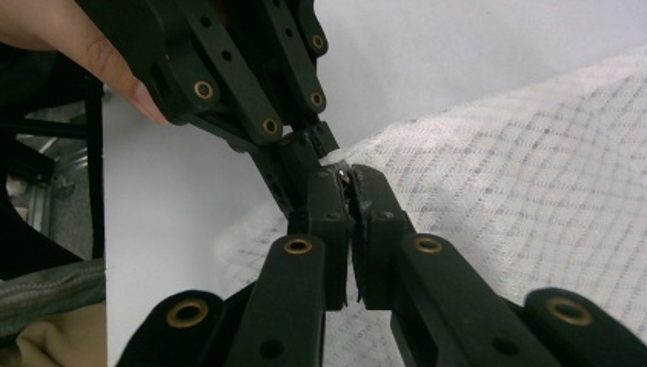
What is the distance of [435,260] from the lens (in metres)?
0.061

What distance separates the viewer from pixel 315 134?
0.129 m

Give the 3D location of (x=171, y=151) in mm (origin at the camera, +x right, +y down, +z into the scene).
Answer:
(-94, -20, 206)

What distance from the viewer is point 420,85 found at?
7.21 inches

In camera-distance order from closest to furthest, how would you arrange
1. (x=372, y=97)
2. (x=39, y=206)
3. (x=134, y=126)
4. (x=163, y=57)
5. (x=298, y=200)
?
(x=163, y=57) < (x=298, y=200) < (x=372, y=97) < (x=134, y=126) < (x=39, y=206)

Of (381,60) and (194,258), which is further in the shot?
(381,60)

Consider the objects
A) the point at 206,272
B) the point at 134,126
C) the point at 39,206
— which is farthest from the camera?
the point at 39,206

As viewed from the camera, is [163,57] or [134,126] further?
[134,126]

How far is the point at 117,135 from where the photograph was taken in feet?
0.739

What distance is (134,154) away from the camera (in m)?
0.213

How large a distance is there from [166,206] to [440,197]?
151mm

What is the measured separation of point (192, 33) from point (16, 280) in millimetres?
284

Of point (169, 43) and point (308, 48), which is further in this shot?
point (308, 48)

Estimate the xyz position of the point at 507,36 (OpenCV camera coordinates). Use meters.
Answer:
(0.103, -0.083, 0.186)

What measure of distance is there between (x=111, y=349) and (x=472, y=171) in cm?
17.8

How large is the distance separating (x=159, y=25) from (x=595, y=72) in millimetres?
190

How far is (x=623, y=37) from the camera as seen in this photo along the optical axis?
0.168 metres

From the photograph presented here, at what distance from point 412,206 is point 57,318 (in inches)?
12.81

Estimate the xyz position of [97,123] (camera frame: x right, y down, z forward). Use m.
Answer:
(-0.184, -0.049, 0.271)

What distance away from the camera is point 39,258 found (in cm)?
30.1

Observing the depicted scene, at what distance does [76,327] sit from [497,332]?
0.316 m

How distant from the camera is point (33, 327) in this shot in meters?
0.261

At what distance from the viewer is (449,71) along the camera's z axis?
0.601 ft
